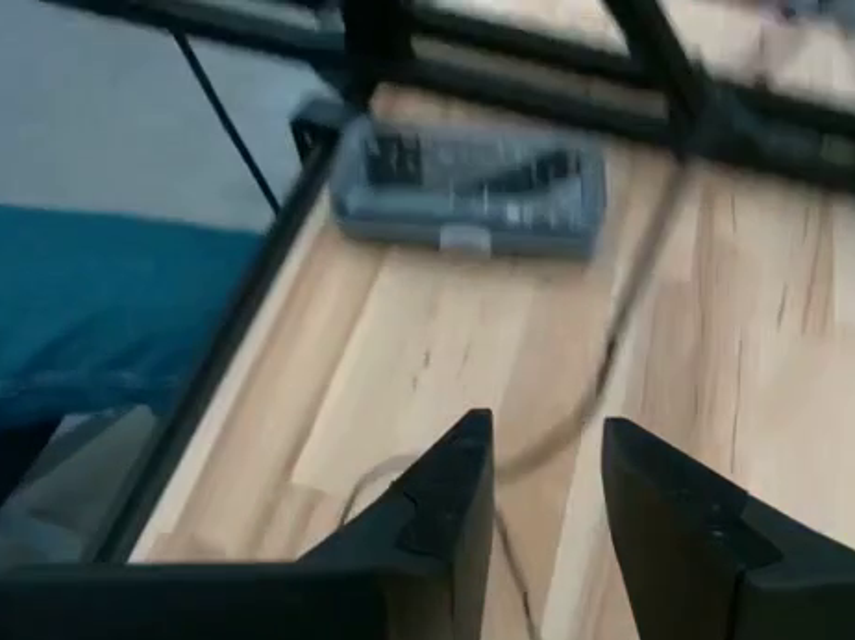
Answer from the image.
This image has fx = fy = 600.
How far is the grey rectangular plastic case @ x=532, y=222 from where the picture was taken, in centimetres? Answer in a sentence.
The camera is separated from the grey rectangular plastic case @ x=532, y=222 by 33 centimetres.
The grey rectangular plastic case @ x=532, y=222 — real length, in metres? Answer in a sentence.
The overall length of the grey rectangular plastic case @ x=532, y=222 works out to 0.15 metres.
